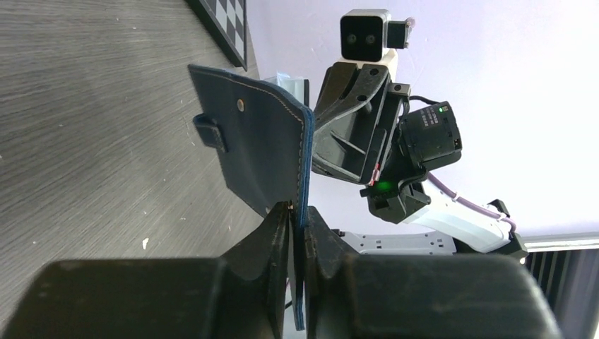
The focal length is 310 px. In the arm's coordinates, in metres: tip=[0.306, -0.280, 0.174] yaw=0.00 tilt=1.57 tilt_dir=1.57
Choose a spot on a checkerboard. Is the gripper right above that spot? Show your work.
Checkerboard: at (221, 13)
Spot straight below the gripper: (32, 244)
Gap right in the image ≈ 0.044 m
Gap up in the image ≈ 0.396 m
Image right, in the arm's axes = (cos(yaw), sin(yaw)) = (cos(0.00), sin(0.00)) = (1.000, 0.000)
Image up, in the arm's axes = (-sin(yaw), cos(yaw)) = (0.000, 1.000)
Move = gap right × image right + gap up × image up = 0.044 × (1.000, 0.000) + 0.396 × (0.000, 1.000) = (0.044, 0.396) m
Target = tip + move = (0.306, -0.280) + (0.044, 0.396) = (0.350, 0.116) m
Distance to move = √(0.044² + 0.396²) = 0.398 m
Lined up (within 0.02 m)? 0.398 ≥ 0.02, so no
